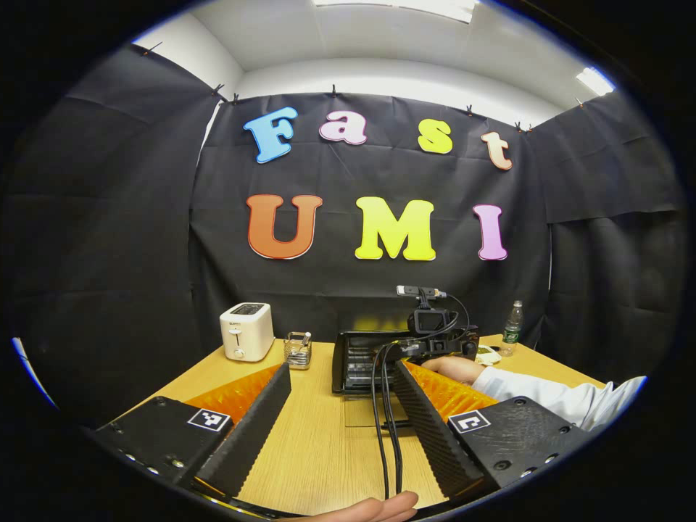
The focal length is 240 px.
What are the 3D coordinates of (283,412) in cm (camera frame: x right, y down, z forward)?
(-12.7, 33.2, 34.7)

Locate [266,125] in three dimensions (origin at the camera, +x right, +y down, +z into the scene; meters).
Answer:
(-0.373, -0.712, 0.845)

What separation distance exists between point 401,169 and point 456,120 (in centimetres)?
55.0

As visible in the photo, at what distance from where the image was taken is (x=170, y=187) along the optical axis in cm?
63.2

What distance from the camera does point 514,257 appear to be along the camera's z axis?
87.7 cm

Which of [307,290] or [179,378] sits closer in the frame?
[179,378]

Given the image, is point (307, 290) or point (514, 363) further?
point (307, 290)

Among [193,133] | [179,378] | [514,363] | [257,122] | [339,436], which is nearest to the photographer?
[339,436]

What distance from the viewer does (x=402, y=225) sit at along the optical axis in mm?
889

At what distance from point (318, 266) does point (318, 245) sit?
89mm

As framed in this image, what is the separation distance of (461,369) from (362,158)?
927 millimetres

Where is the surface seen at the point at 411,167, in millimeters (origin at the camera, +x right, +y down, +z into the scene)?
(279, -468, 922)

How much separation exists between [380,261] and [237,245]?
557 mm

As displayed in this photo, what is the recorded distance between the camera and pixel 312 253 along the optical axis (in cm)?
85.4

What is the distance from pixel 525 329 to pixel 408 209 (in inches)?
34.00

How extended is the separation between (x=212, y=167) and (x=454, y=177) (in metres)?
1.08

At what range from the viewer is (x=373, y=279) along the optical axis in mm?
855

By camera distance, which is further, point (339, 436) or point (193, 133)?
point (193, 133)

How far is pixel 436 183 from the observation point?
93.4cm

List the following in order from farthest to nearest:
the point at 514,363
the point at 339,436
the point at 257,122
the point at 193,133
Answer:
the point at 257,122, the point at 193,133, the point at 514,363, the point at 339,436

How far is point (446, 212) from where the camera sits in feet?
2.98

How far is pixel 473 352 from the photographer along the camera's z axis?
1.211 ft

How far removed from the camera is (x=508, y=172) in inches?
34.73
